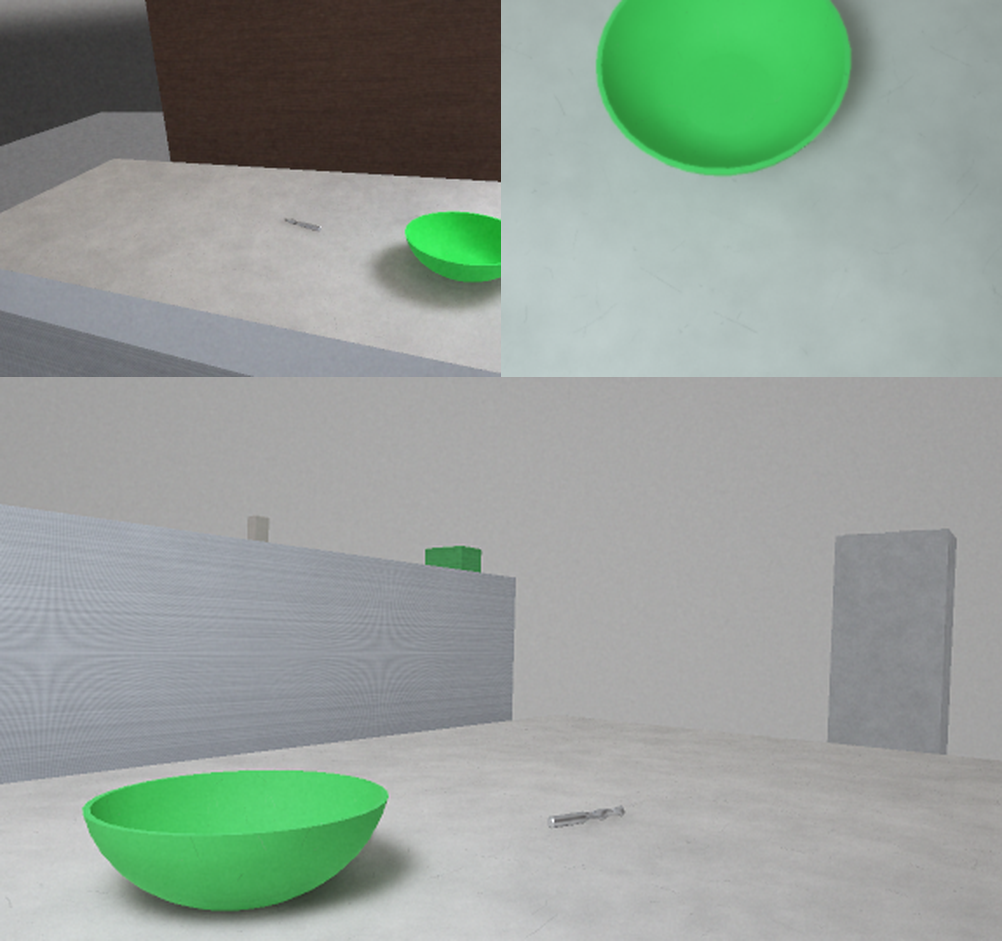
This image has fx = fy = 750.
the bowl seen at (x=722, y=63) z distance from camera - 46.1 cm
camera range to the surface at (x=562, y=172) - 44.2 cm
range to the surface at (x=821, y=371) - 39.4 cm
